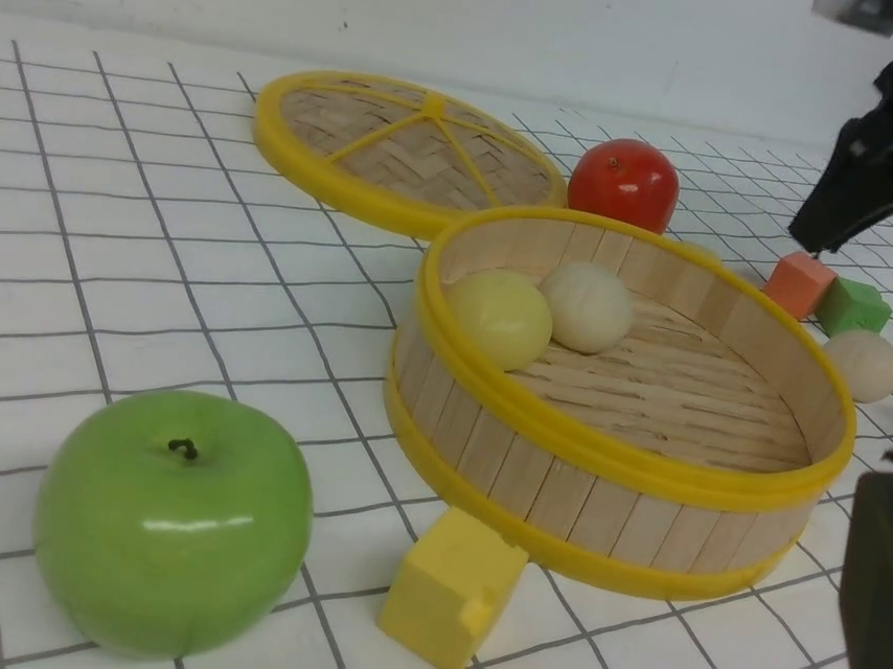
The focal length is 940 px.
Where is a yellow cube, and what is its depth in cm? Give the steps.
Position in the image: (458, 573)
Edge pixels: (405, 560), (496, 619)
Size in the image = sqrt((496 - 405)**2 + (619 - 560)**2) = 108 px
Real size ~ 3.8 cm
Distance from the camera = focal length * real size / size in the image = 940 * 3.8 / 108 = 33.1 cm
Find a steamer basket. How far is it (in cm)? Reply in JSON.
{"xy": [644, 458], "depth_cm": 35.7}
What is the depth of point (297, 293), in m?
0.478
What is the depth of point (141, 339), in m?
0.407
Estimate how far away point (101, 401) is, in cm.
36.9
